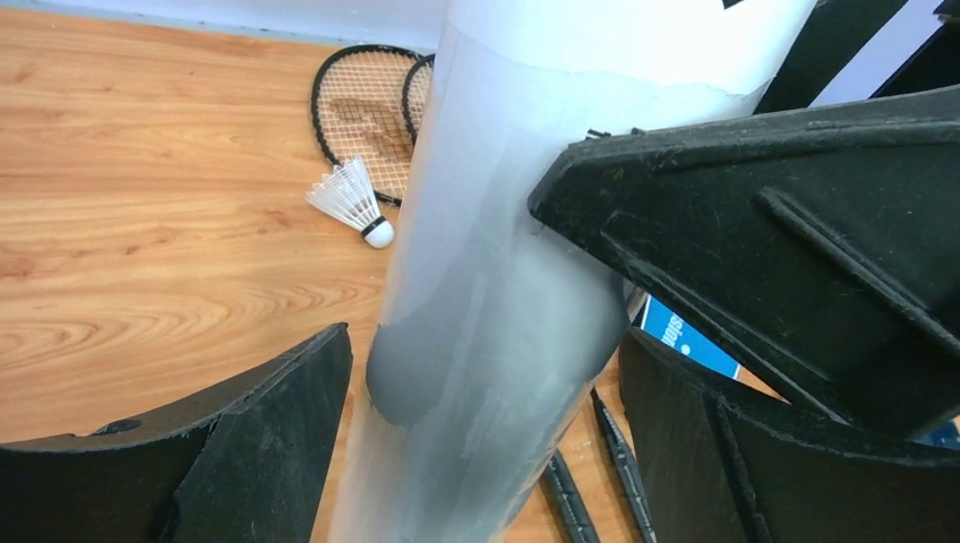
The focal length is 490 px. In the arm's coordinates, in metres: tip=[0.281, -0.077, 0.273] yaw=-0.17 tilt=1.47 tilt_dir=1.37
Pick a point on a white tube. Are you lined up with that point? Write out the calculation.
White tube: pixel (505, 322)
Going straight down, the gripper lands at: (372, 483)
Error right in the image ≈ -0.010 m (measured in the arm's xy plane; from this camera angle, the point appears right of the landing spot)
Error up in the image ≈ -0.020 m (measured in the arm's xy plane; from this camera angle, the point appears above the landing spot)
Image right, in the arm's axes = (cos(yaw), sin(yaw)) = (cos(-0.17), sin(-0.17)) = (0.986, -0.169)
Image up, in the arm's axes = (-sin(yaw), cos(yaw)) = (0.169, 0.986)
Move = error right · image right + error up · image up = -0.010 · (0.986, -0.169) + (-0.020) · (0.169, 0.986) = (-0.013, -0.018) m
Target = tip + move = (0.281, -0.077) + (-0.013, -0.018) = (0.268, -0.095) m
Distance to move = √((-0.013)² + (-0.018)²) = 0.022 m
Lined up (within 0.02 m)? 0.022 ≥ 0.02, so no
